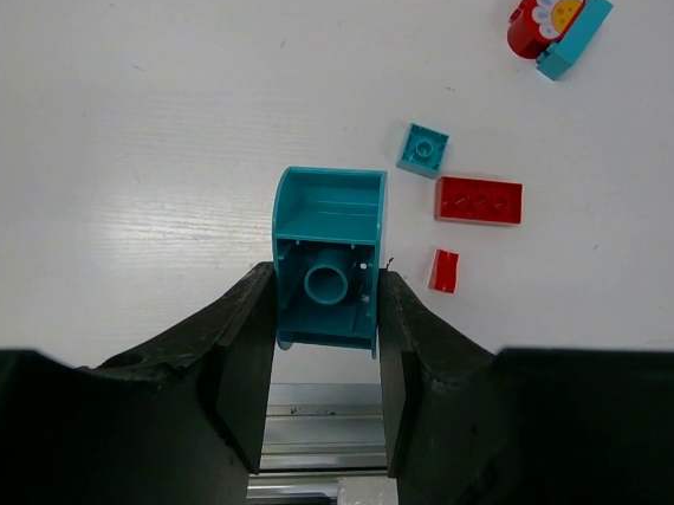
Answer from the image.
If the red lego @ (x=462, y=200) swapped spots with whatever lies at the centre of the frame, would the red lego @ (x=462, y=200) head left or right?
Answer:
Left.
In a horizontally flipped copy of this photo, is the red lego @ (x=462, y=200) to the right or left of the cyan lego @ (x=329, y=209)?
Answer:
Left.
